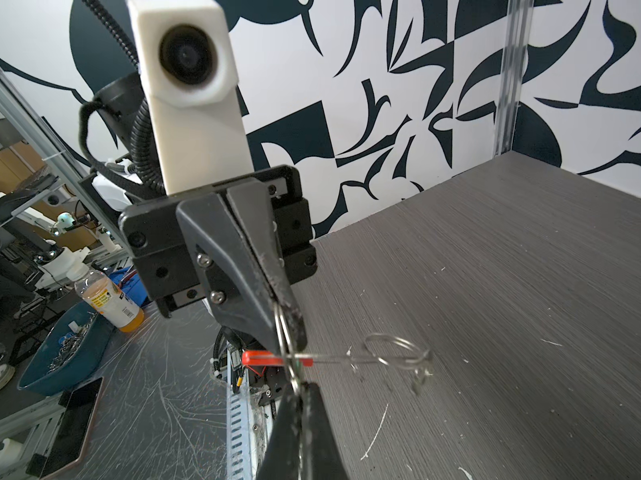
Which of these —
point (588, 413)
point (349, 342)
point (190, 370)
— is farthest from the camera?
point (190, 370)

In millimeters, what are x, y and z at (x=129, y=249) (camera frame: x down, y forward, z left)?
(4, 121, 91)

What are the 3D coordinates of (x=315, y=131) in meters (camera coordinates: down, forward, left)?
(-0.248, 0.658, 0.016)

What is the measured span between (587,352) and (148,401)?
2.369 ft

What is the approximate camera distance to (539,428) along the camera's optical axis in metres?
0.345

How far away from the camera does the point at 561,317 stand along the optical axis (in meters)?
0.431

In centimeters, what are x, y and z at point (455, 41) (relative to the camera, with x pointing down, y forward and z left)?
(-42.7, 64.8, -30.6)

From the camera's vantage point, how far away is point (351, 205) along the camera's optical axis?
0.799 m

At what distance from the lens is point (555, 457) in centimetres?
32.4

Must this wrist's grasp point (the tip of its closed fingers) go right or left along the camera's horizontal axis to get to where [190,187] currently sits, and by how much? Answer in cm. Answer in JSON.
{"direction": "left", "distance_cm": 6.4}

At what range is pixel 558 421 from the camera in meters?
0.346

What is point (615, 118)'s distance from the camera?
574mm

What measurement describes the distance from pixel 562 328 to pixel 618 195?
33.9cm

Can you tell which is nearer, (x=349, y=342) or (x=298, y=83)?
(x=349, y=342)

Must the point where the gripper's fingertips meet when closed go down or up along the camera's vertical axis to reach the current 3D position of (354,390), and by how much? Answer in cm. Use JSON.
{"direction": "down", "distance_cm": 17.2}

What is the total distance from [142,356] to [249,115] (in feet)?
1.873

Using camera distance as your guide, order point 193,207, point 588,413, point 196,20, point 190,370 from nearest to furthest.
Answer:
point 196,20, point 193,207, point 588,413, point 190,370

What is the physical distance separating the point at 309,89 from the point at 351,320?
47.6 centimetres

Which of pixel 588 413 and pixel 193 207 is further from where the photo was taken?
pixel 588 413

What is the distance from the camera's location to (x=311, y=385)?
89mm

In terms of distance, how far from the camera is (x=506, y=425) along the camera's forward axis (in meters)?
0.354

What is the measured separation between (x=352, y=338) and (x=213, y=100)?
1.486 feet

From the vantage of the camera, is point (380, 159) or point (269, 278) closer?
point (269, 278)

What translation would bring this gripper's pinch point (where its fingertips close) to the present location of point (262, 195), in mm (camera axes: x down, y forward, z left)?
(-72, 38, 21)

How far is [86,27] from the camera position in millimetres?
443

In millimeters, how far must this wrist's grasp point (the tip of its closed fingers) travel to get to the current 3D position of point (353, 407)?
372

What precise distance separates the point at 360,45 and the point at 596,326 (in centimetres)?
61.9
